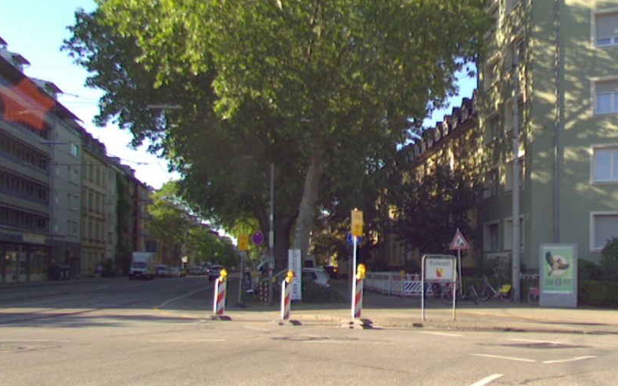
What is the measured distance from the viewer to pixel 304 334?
11679mm

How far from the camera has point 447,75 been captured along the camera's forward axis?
1131 inches

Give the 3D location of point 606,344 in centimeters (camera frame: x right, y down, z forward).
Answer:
(435, 214, 1069)

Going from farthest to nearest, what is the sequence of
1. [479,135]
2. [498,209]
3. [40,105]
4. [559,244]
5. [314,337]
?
[40,105] > [479,135] > [498,209] > [559,244] > [314,337]

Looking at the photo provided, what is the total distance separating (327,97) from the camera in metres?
30.4

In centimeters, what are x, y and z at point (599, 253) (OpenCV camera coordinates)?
(1267, 251, 3208)

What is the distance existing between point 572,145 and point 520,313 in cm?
1596

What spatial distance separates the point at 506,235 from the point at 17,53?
4607 cm

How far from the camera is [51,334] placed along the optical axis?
11474 millimetres

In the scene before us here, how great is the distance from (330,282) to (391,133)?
8850 mm

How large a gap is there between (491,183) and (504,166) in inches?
131

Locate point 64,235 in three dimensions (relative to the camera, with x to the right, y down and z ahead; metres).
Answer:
(-24.37, 4.29, 81.26)

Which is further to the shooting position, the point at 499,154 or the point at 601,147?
the point at 499,154

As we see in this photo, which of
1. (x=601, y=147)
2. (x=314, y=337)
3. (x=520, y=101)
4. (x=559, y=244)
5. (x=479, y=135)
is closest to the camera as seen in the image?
(x=314, y=337)

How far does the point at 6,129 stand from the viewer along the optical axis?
69.9 m

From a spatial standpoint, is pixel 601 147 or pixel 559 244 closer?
pixel 559 244

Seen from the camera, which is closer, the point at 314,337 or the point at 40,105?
the point at 314,337

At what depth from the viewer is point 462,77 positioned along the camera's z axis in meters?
34.4

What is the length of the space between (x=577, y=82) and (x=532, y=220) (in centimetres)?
629

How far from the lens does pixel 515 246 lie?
36417mm

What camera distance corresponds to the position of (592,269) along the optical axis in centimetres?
2997

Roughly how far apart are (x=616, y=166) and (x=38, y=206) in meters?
59.1

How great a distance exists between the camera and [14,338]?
36.1 ft
